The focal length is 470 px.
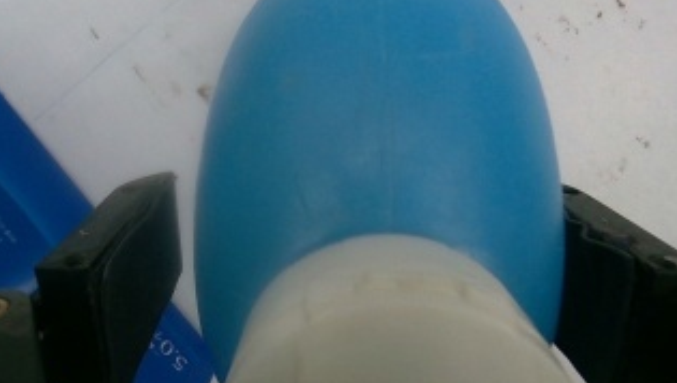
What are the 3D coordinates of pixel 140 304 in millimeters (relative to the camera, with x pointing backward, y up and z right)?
(-80, -20, -35)

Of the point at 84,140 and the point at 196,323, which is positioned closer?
the point at 84,140

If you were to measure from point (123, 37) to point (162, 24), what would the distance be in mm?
20

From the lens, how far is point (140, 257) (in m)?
0.080

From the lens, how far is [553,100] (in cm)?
21.7

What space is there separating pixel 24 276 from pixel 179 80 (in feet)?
0.346

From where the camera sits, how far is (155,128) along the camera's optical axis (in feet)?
0.718

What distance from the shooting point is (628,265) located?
7.4 centimetres

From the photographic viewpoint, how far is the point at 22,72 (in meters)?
0.209

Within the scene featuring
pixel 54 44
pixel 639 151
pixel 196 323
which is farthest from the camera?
pixel 196 323

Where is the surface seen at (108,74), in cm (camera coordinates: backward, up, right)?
(-21.0, 5.6, -11.0)

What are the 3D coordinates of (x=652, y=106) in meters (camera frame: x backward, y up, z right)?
(-0.220, 0.038, 0.139)

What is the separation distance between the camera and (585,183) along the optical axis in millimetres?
230

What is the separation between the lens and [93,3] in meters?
0.201

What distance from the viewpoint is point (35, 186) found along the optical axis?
19.9 cm

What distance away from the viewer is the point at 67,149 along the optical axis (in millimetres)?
221

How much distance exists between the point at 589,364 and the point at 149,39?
20.4 cm

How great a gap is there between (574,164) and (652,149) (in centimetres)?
3.4

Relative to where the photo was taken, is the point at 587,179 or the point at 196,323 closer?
the point at 587,179

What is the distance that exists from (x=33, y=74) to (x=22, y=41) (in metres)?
0.015

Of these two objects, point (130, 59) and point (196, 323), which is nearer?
point (130, 59)

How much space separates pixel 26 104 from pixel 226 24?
10.8 centimetres

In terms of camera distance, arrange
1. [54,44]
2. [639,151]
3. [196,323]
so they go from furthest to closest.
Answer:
[196,323], [639,151], [54,44]
